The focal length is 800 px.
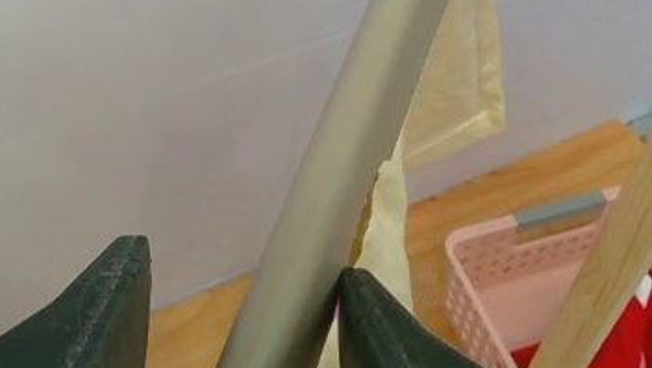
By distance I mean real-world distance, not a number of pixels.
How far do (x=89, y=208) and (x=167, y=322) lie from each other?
0.523 ft

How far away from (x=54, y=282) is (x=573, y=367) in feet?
1.16

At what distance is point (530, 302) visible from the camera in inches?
26.88

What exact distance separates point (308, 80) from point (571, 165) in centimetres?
34.6

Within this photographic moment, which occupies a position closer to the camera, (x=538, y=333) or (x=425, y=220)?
(x=538, y=333)

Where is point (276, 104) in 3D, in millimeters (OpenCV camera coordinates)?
(-35, -55, 553)

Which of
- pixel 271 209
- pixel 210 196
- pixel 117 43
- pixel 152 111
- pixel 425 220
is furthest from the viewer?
pixel 425 220

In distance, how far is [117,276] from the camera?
119 mm

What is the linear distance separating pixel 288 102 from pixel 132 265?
435 mm

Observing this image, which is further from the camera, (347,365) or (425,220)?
(425,220)

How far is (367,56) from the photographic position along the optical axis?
158 mm

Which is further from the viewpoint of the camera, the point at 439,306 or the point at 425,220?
the point at 425,220

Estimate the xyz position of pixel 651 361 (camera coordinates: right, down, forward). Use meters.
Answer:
(0.228, 0.126, 0.582)

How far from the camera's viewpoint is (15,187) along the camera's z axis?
48.3 centimetres

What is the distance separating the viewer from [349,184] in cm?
14.7

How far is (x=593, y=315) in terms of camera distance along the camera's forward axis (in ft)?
1.29

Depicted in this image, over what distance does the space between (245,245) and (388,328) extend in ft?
1.81

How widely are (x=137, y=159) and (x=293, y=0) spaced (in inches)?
5.72

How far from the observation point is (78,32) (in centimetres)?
42.8

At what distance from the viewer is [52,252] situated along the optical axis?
544 millimetres

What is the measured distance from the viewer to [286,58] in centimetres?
52.5

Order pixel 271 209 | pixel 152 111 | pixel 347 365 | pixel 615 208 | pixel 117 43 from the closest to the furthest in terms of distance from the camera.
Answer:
1. pixel 347 365
2. pixel 615 208
3. pixel 117 43
4. pixel 152 111
5. pixel 271 209

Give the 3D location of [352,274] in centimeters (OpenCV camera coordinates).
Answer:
(0.4, 1.5, 13.8)
